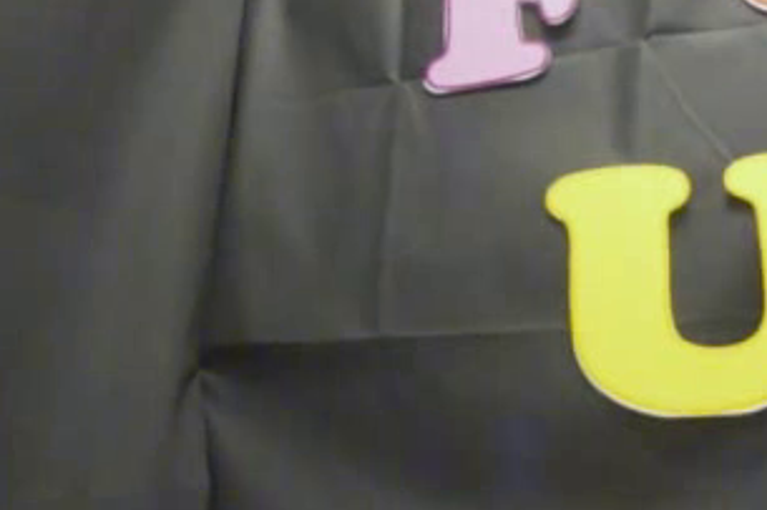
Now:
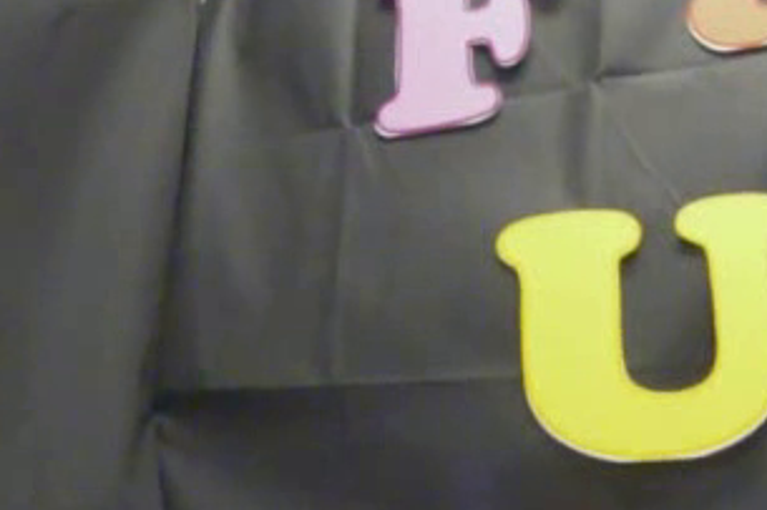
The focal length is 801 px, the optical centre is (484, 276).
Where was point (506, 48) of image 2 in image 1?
[555, 7]
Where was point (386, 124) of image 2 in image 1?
[435, 81]
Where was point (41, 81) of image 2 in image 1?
[90, 40]
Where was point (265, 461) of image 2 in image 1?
[310, 416]
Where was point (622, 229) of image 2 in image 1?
[671, 185]
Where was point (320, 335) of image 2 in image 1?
[368, 290]
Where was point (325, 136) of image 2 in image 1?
[374, 92]
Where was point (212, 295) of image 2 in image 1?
[260, 251]
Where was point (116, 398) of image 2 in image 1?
[163, 351]
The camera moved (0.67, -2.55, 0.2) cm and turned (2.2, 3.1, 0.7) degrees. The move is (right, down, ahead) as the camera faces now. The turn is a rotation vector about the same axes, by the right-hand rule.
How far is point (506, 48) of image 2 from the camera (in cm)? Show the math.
In image 1: (555, 7)
Lens distortion: too large to triangulate
Estimated depth ≈ 113.1 cm
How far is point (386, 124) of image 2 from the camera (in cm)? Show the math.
In image 1: (435, 81)
Lens distortion: too large to triangulate
Estimated depth ≈ 117.5 cm
